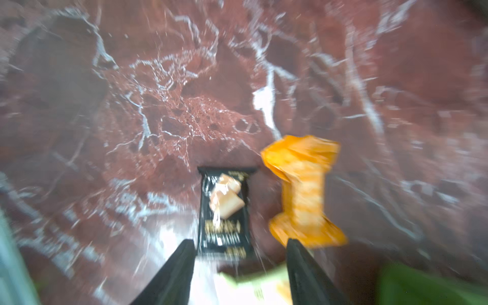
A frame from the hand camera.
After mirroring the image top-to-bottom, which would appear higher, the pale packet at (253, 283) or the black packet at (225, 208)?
The pale packet

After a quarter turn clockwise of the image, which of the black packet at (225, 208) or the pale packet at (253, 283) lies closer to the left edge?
The pale packet

